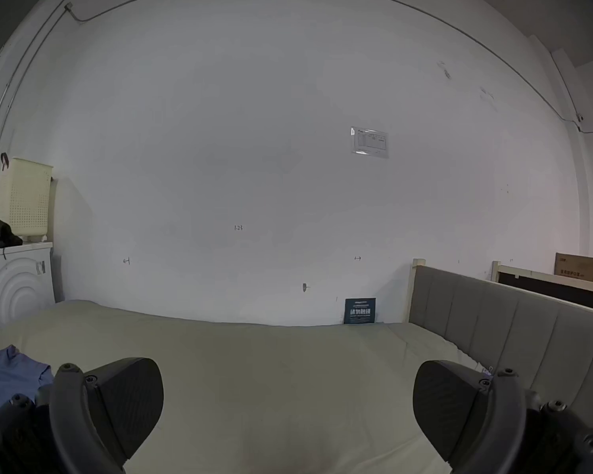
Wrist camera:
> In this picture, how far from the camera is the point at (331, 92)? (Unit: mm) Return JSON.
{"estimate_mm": 1120}
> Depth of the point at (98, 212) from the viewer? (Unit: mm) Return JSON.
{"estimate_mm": 980}
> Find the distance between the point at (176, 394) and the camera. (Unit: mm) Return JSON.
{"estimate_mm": 443}
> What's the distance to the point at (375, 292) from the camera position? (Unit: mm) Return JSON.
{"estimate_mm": 1162}
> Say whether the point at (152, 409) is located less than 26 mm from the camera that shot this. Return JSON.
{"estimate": false}
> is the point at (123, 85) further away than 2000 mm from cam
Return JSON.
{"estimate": false}
